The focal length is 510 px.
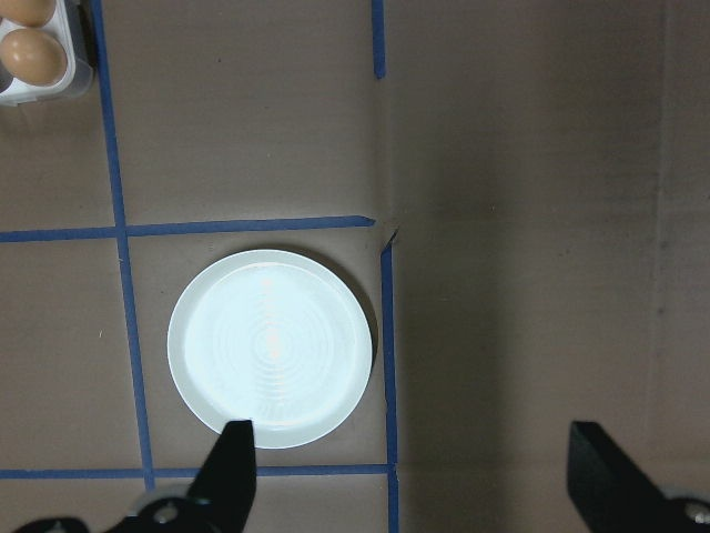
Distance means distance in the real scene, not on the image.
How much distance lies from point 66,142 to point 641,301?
526 mm

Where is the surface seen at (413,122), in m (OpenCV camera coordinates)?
(0.045, -0.123, 0.436)

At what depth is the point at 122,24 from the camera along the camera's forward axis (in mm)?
434

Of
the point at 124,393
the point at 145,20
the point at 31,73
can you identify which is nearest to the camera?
the point at 31,73

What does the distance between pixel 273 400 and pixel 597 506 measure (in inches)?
15.20

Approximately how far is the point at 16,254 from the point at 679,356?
0.61 metres

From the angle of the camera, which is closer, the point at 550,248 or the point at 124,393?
the point at 550,248

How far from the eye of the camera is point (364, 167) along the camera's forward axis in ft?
1.46

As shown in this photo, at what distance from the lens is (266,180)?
1.474ft

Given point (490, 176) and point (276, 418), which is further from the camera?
point (276, 418)

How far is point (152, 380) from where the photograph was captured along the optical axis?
484 millimetres

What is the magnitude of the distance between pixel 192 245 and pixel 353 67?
0.689ft

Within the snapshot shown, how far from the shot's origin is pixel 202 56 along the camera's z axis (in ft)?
1.43

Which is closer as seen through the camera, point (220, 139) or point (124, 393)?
point (220, 139)

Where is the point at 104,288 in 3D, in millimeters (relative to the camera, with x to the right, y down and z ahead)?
(-234, 19, 472)

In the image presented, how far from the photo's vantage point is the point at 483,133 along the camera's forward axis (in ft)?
1.43

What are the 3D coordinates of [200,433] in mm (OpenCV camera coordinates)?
(-152, 159, 490)

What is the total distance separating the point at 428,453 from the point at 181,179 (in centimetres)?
33.8

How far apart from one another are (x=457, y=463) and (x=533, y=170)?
276mm

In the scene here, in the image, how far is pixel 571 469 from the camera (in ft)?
0.45

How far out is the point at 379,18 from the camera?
424 mm

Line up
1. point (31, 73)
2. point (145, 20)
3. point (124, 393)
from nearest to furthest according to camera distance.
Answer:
point (31, 73) → point (145, 20) → point (124, 393)

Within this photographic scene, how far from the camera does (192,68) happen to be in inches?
17.22
